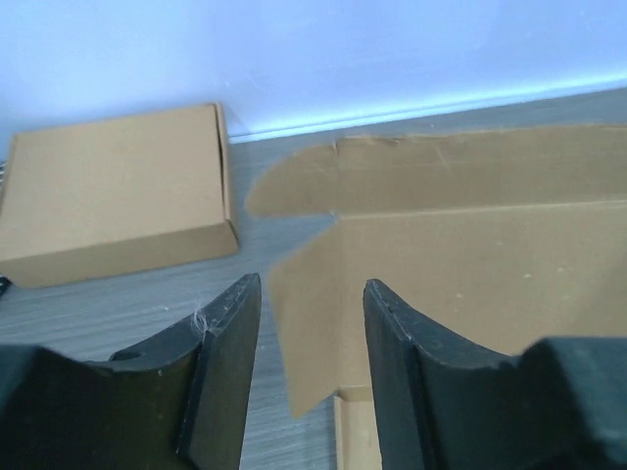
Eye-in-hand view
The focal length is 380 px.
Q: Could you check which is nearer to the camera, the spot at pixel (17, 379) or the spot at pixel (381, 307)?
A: The spot at pixel (17, 379).
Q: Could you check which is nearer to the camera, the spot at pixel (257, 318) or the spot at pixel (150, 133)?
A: The spot at pixel (257, 318).
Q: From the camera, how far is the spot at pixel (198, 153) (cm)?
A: About 45.8 cm.
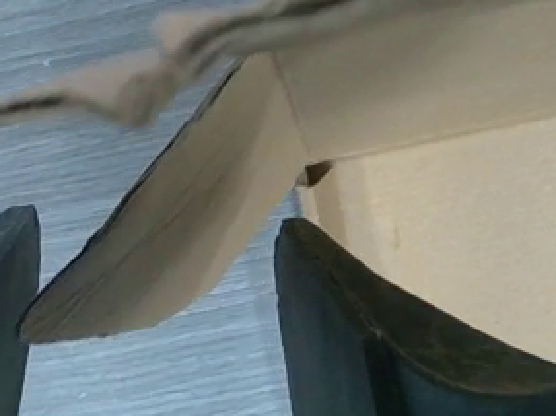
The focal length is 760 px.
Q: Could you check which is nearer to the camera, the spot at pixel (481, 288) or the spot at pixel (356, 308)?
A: The spot at pixel (356, 308).
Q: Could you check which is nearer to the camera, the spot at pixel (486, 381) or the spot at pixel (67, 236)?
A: The spot at pixel (486, 381).
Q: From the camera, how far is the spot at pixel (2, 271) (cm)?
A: About 11.0 cm.
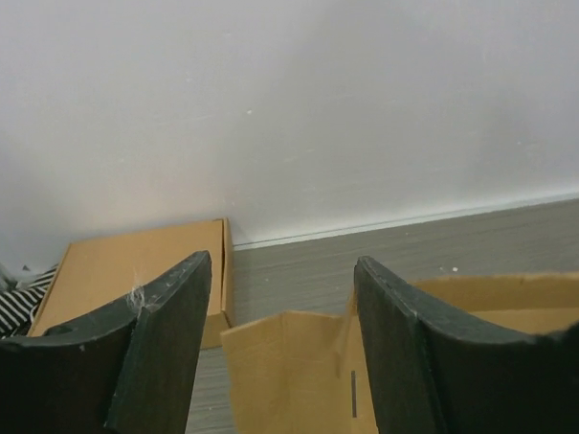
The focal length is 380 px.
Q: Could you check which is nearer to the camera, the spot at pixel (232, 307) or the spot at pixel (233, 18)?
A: The spot at pixel (233, 18).
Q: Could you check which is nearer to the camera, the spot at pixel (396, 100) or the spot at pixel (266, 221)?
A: The spot at pixel (396, 100).
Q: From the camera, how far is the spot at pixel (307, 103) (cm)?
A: About 51.1 cm.
